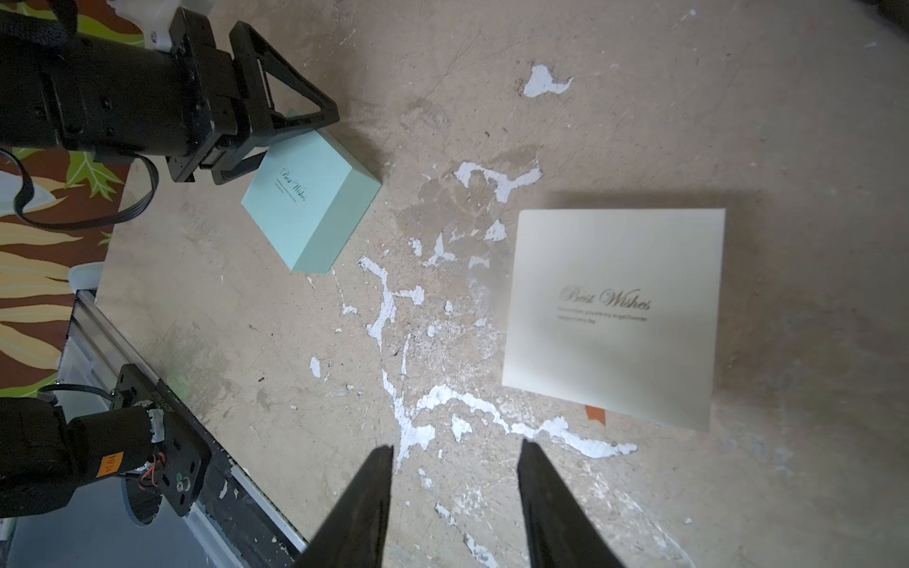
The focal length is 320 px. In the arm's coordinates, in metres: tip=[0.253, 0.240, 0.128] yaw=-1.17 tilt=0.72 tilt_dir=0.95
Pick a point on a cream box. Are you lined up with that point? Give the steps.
Cream box: pixel (614, 314)
Going straight down, the gripper lands at: (533, 393)
Offset right in the image ~ 0.048 m
Offset up in the image ~ 0.044 m
Image right, in the arm's axes = (cos(yaw), sin(yaw)) = (cos(-1.17), sin(-1.17)) = (0.390, -0.921)
Image up, in the arm's axes = (-sin(yaw), cos(yaw)) = (0.921, 0.390)
Move = offset right * image right + offset up * image up = 0.048 * (0.390, -0.921) + 0.044 * (0.921, 0.390) = (0.059, -0.027) m
Goal = tip + move = (0.253, 0.240) + (0.059, -0.027) = (0.312, 0.213) m
Length of the move = sqrt(0.059**2 + (-0.027)**2) = 0.065 m
Lined up (within 0.02 m)? 0.065 >= 0.02, so no
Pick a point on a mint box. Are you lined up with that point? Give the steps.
Mint box: pixel (314, 201)
Going straight down, the gripper lands at: (533, 393)
Offset right in the image ~ -0.159 m
Offset up in the image ~ 0.129 m
Image right, in the arm's axes = (cos(yaw), sin(yaw)) = (cos(-1.17), sin(-1.17)) = (0.390, -0.921)
Image up, in the arm's axes = (-sin(yaw), cos(yaw)) = (0.921, 0.390)
Move = offset right * image right + offset up * image up = -0.159 * (0.390, -0.921) + 0.129 * (0.921, 0.390) = (0.057, 0.197) m
Goal = tip + move = (0.253, 0.240) + (0.057, 0.197) = (0.310, 0.437) m
Length of the move = sqrt(0.057**2 + 0.197**2) = 0.205 m
Lined up (within 0.02 m)? 0.205 >= 0.02, so no
